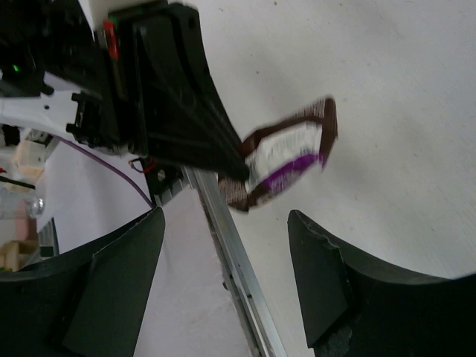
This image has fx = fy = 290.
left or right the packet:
right
